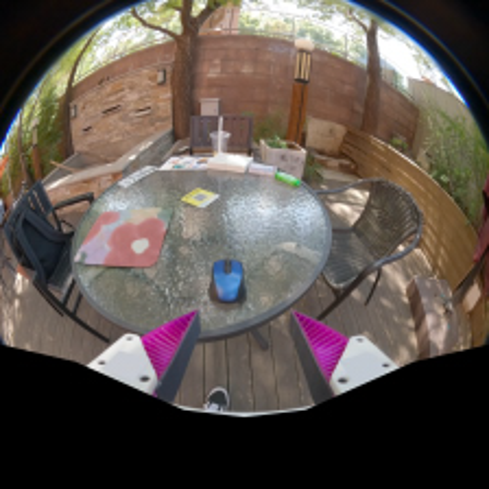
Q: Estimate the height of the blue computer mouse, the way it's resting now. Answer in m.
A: ~0.034 meters
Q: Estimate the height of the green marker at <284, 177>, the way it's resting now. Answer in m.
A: ~0.021 meters
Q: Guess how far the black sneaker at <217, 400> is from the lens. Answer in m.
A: ~0.676 meters
